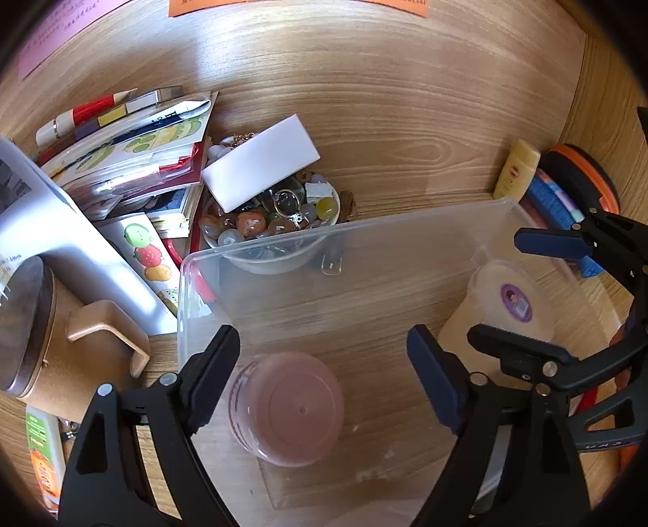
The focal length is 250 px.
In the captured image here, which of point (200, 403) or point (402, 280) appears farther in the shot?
point (402, 280)

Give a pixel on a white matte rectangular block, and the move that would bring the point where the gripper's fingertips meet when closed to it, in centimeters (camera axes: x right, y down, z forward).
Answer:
[261,161], offset (-3.7, -9.5, 0.8)

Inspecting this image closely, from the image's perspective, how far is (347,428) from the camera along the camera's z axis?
0.14m

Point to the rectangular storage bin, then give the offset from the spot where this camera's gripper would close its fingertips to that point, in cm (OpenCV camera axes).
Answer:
[283, 259], offset (-2.5, -3.6, 2.5)

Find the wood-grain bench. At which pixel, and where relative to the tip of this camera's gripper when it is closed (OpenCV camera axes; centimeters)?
[405, 121], offset (8.1, -17.3, 7.8)

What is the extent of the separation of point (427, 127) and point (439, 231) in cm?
13.0

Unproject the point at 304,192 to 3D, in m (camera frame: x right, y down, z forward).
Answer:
(-0.014, -0.052, 0.182)

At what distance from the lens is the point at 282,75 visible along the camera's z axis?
0.508 ft

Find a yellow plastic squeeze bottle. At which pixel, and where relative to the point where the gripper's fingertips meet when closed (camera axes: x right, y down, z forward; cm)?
(516, 170), offset (25.2, -15.3, 10.4)

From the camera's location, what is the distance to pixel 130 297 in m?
0.12

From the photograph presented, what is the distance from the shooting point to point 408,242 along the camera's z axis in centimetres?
16.8

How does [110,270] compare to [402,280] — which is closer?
[110,270]

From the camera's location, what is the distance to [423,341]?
0.09 meters

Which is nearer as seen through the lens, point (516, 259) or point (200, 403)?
point (200, 403)

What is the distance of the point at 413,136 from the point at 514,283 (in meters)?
0.18

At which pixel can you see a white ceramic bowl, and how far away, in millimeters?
(259, 264), 161 millimeters

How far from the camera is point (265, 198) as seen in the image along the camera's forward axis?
0.16m

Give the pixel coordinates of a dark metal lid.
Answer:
[22,323]

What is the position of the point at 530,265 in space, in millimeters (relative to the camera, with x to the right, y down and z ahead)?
(176, 3, 157)

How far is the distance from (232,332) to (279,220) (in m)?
0.08

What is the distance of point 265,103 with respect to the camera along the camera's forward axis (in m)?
0.17

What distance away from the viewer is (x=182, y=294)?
0.11 meters

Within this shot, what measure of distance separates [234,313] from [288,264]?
0.201ft
